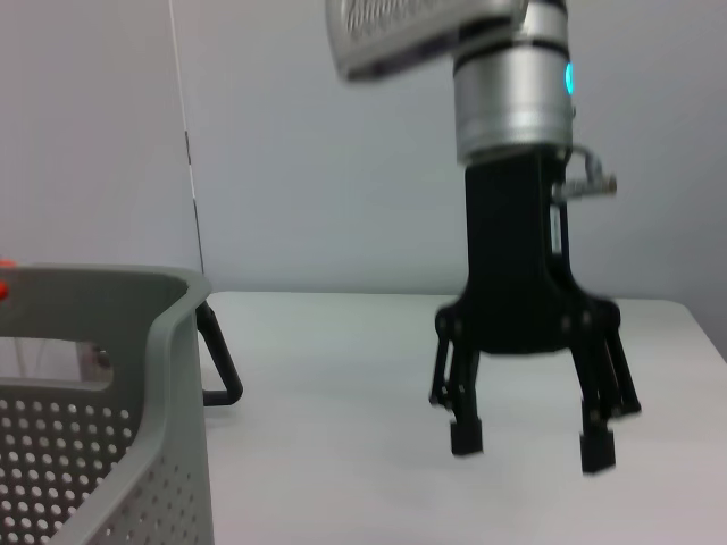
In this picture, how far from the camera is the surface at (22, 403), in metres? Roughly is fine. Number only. 0.36
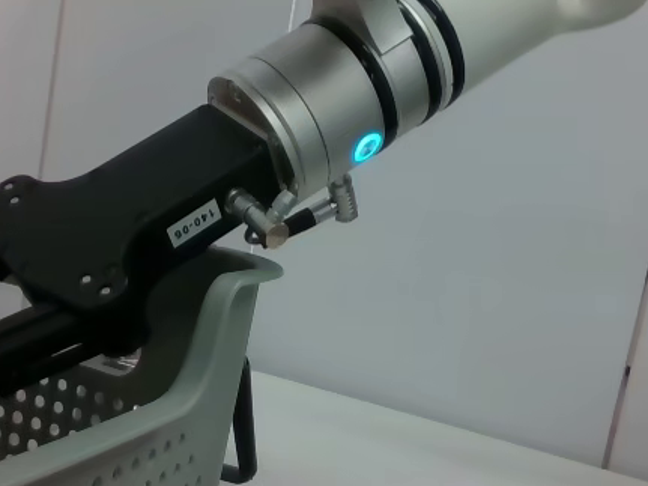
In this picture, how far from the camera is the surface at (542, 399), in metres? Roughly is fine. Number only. 0.87
